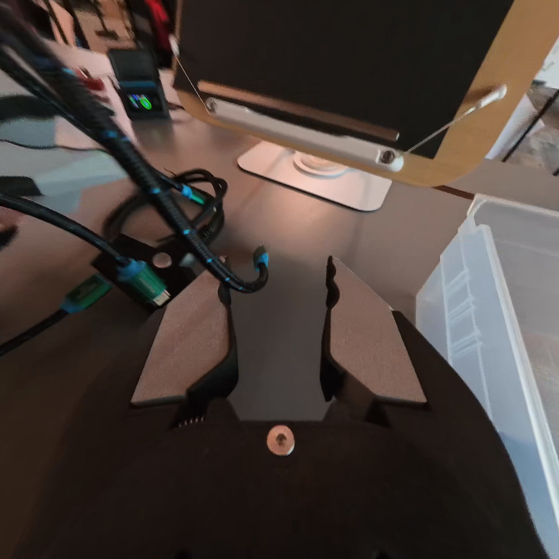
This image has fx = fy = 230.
1. Let me know whether the spot at 340,539 is farther from the camera than 2 centimetres.
Yes
2. quick q: the spot at 537,483 under 17 centimetres from the cam?
Yes
3. Can you tell how far the spot at 452,0 is from the camera? Answer in cm.
About 17.5 centimetres
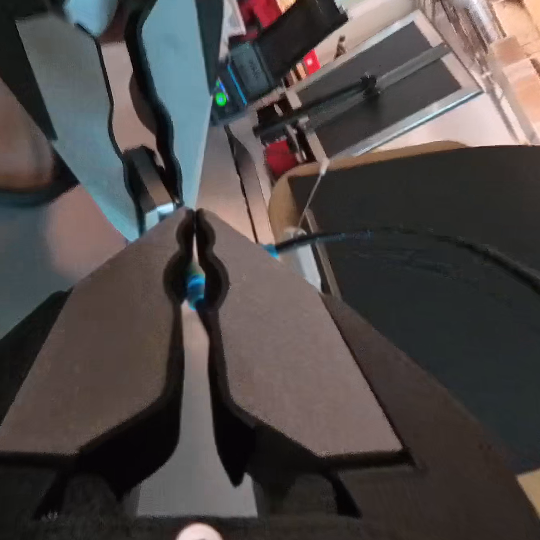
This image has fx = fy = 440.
4. Let me know whether the spot at 444,303 is farther from the camera than 20 centimetres.
Yes
5. quick q: the spot at 102,434 under 10 centimetres from the cam?
Yes
6. Can you tell how far the spot at 84,84 is from the camera? Answer in cm.
About 14.9 centimetres
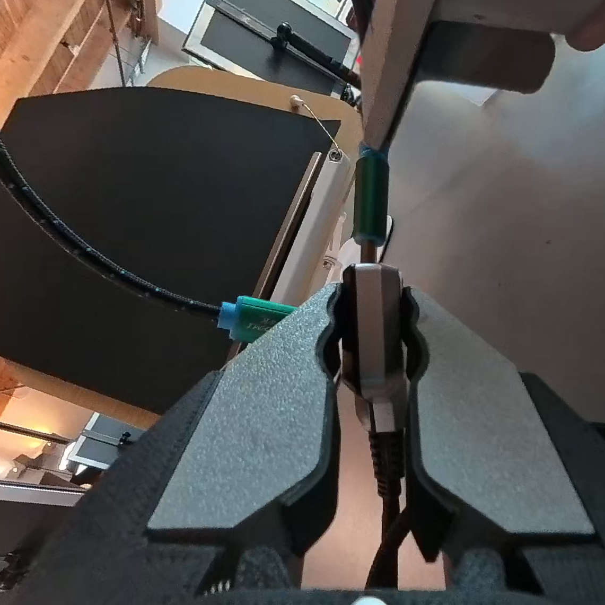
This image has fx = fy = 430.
7. Let me know whether the spot at 116,296 is farther from the camera than 72 centimetres.
No
8. quick q: the spot at 259,514 under 3 centimetres from the cam?
No
9. Can you tell how far the spot at 450,119 is from the camera? Answer in cm.
About 41.7 centimetres
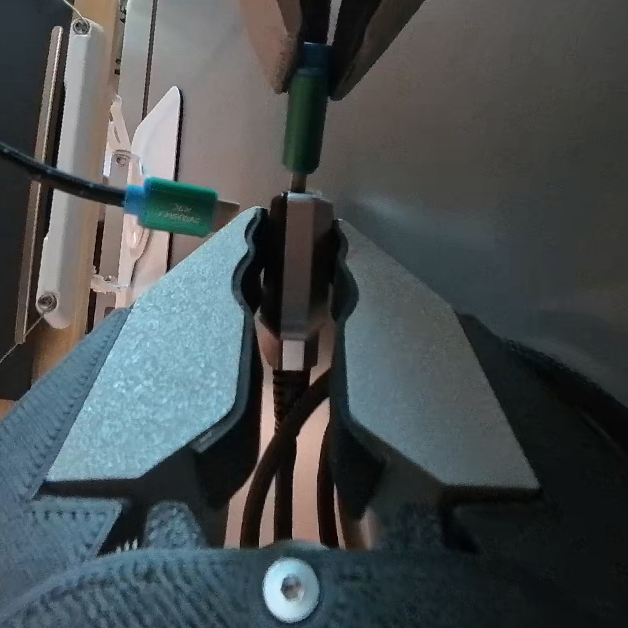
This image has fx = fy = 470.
10. Let me know whether the spot at 211,111 is farther from the camera than 13 centimetres.
Yes
11. quick q: the spot at 68,89 under 10 centimetres from the cam?
No
12. Can you tell how far the spot at 30,26 is from the camera? Answer in cm.
About 30.0 centimetres
